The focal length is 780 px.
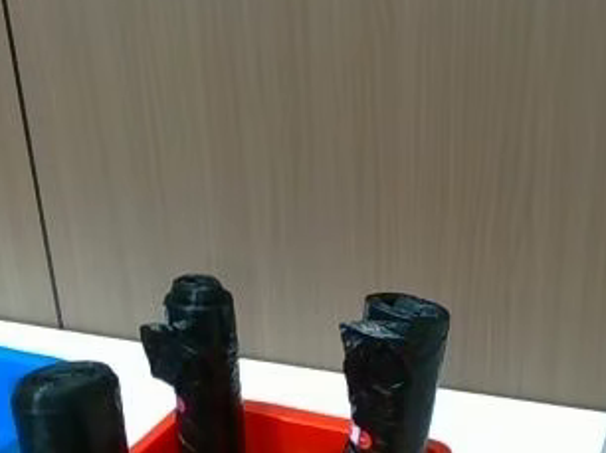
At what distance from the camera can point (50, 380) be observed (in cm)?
34.3

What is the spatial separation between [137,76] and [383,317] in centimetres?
35.3

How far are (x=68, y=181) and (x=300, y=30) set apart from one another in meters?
0.263

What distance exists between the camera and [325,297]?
0.658m

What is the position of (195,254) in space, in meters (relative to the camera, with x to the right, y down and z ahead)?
(-0.093, 0.025, 0.693)

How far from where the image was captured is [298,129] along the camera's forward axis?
2.036 ft

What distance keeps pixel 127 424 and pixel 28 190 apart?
0.817ft

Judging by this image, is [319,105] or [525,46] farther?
[319,105]

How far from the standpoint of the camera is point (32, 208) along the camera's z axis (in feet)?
2.435

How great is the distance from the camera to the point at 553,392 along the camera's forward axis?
1.998 ft

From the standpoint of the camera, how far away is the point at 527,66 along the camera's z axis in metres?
0.541

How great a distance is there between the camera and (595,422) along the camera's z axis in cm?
58.3

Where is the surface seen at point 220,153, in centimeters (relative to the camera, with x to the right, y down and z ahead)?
(-6.6, -5.9, 65.3)

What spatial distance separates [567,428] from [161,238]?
0.378 metres

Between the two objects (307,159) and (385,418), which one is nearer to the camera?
(385,418)

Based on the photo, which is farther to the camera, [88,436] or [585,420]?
[585,420]

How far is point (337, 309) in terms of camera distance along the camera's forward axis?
65.8 cm

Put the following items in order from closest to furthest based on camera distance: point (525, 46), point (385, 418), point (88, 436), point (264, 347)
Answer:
point (88, 436), point (385, 418), point (525, 46), point (264, 347)

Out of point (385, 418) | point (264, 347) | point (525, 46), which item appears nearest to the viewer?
point (385, 418)

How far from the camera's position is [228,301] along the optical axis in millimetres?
448

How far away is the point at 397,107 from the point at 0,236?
41.3 centimetres

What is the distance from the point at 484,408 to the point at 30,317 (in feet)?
1.485

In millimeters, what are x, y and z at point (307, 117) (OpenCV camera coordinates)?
(5, -84, 615)
